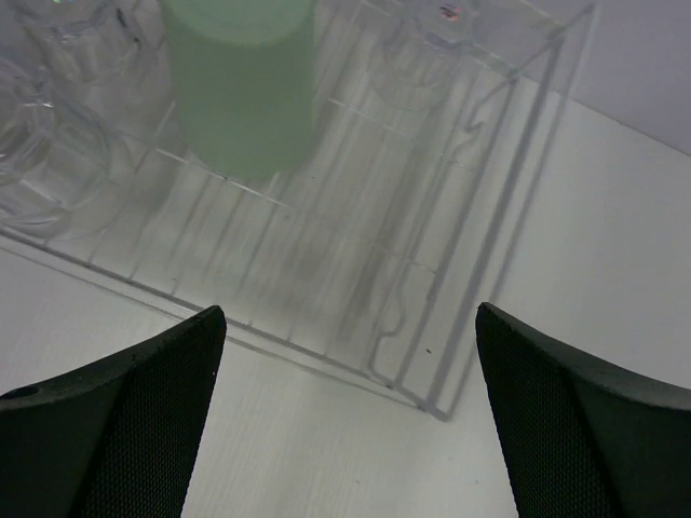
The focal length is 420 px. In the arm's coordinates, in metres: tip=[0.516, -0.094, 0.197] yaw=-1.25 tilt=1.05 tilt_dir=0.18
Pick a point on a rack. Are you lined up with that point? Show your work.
Rack: pixel (349, 264)
Where the gripper would land if it went straight down: (294, 321)
Gap right in the picture ≈ 0.042 m
Gap up in the picture ≈ 0.045 m
Picture right, in the arm's axes = (cos(yaw), sin(yaw)) = (cos(-1.25), sin(-1.25)) = (0.315, -0.949)
Picture up, in the arm's axes = (-sin(yaw), cos(yaw)) = (0.949, 0.315)
Move = gap right × picture right + gap up × picture up = 0.042 × (0.315, -0.949) + 0.045 × (0.949, 0.315) = (0.056, -0.026) m
Target = tip + move = (0.516, -0.094) + (0.056, -0.026) = (0.572, -0.120) m
Distance to move = √(0.056² + (-0.026)²) = 0.062 m
Lined up (within 0.02 m)? 0.062 ≥ 0.02, so no
